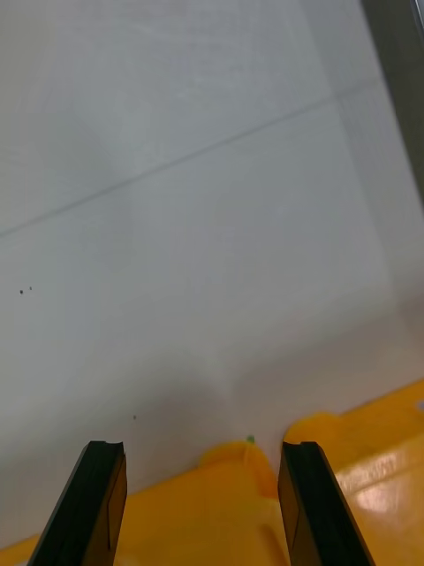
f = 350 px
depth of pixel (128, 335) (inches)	8.8
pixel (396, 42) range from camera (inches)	8.5
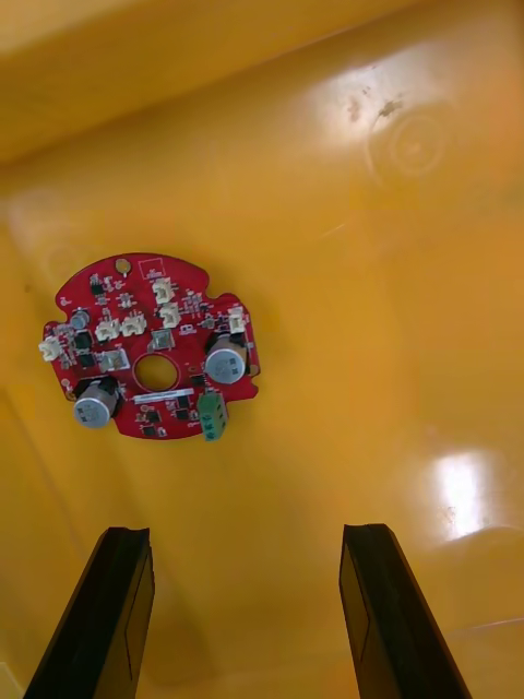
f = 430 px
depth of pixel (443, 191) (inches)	6.7
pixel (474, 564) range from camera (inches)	8.7
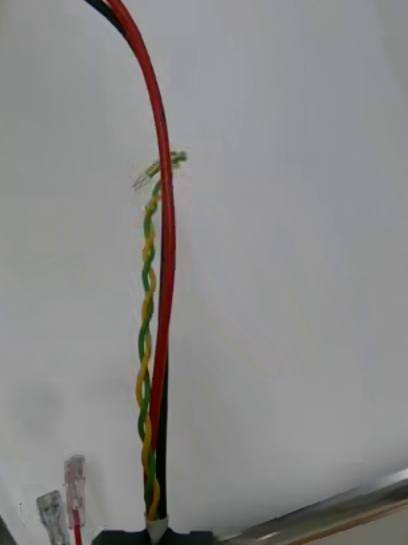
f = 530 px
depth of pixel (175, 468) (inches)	7.4
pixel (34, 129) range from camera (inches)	6.5
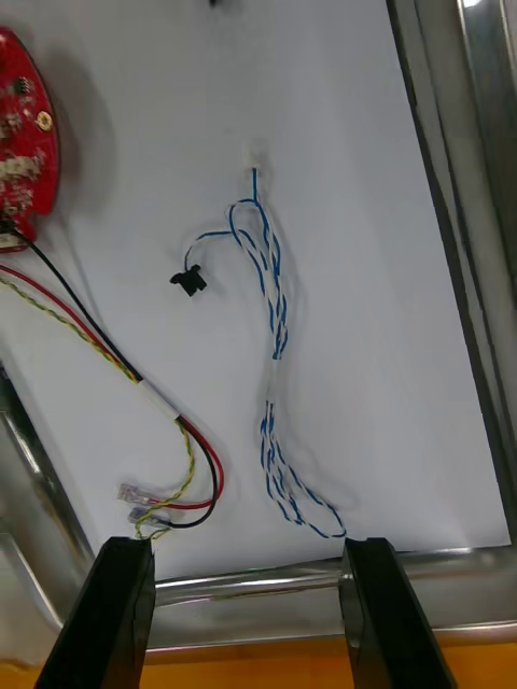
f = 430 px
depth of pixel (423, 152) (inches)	5.8
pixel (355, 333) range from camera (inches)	6.8
